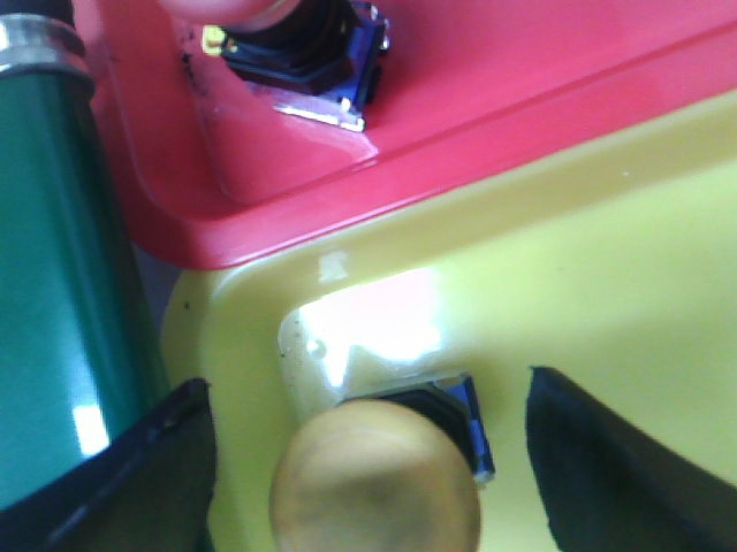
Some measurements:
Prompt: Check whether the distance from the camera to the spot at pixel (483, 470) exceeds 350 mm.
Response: No

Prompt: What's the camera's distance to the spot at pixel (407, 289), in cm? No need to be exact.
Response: 18 cm

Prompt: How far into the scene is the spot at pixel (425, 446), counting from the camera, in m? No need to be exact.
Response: 0.10 m

